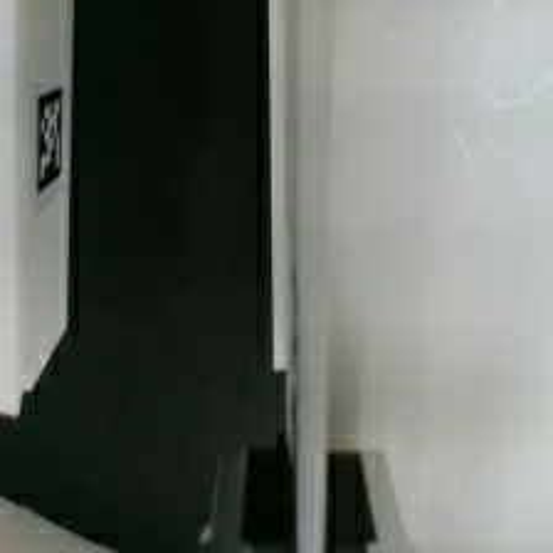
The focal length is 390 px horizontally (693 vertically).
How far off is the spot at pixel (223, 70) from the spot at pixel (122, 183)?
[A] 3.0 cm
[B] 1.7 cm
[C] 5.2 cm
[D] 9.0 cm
[C]
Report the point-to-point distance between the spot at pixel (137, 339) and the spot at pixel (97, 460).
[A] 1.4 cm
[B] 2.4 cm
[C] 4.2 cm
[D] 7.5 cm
[C]
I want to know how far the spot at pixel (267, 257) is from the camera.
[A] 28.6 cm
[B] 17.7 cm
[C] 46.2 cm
[B]
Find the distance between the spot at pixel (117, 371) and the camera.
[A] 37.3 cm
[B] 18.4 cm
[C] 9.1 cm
[B]
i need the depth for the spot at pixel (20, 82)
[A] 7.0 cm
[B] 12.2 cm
[B]
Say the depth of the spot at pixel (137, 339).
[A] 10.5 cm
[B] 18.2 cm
[B]
